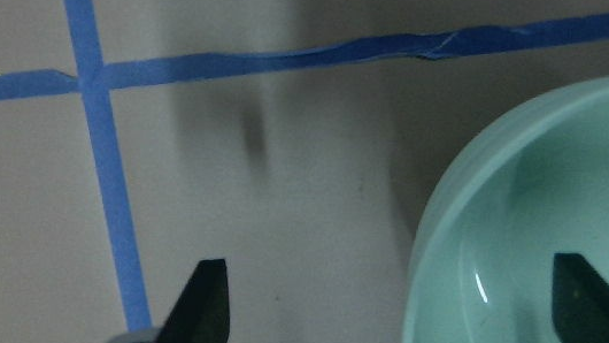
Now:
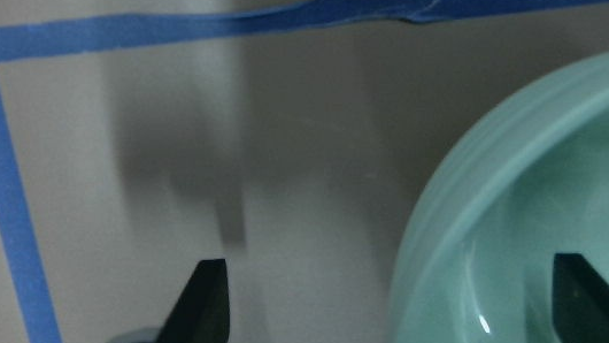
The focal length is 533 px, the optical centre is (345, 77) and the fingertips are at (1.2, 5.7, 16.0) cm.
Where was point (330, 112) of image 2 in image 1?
[361, 128]
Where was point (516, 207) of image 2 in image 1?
[511, 207]
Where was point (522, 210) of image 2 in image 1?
[513, 207]
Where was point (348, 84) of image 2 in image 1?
[376, 106]
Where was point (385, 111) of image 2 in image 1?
[405, 127]
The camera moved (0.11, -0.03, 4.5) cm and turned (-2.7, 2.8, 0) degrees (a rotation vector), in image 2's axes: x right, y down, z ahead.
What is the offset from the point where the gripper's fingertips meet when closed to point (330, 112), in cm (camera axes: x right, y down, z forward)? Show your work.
Same point in image 1: (361, 128)
Lens distortion: small
Corrected for the turn = (361, 128) rotated by (2.7, -2.8, 0) degrees = (335, 103)
Disparity in y = 103 - 112 = -9 px, too small to triangulate
Depth ≈ 16.2 cm
Right of the camera = (x - centre x) * depth / focal length = (330 - 345) * 16.2 / 533 = -0.5 cm
Down from the camera = (y - centre y) * depth / focal length = (112 - 77) * 16.2 / 533 = 1.1 cm
Offset = (right, down, depth) - fingertips = (-0.5, 1.1, 16.2) - (1.2, 5.7, 16.0) = (-1.7, -4.6, 0.2) cm
Is that point where the fingertips would close? no
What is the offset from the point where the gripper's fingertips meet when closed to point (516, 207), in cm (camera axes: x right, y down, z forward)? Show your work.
Same point in image 1: (511, 207)
Lens distortion: small
Corrected for the turn = (511, 207) rotated by (2.7, -2.8, 0) degrees = (481, 179)
Disparity in x = 481 - 516 = -35 px
Pixels from centre = 481 - 345 = 136 px
Depth = (focal length * move right - pixels from centre * move ahead) / disparity = (533 * 0.11 - 136 * 4.5) / (-35) = (58.63 - 612) / (-35) = -553.37 / (-35) = 15.8 cm
Right of the camera = (x - centre x) * depth / focal length = (516 - 345) * 15.8 / 533 = 5.1 cm
Down from the camera = (y - centre y) * depth / focal length = (207 - 77) * 15.8 / 533 = 3.9 cm
Offset = (right, down, depth) - fingertips = (5.1, 3.9, 15.8) - (1.2, 5.7, 16.0) = (3.9, -1.8, -0.2) cm
Is that point where the fingertips would close? no
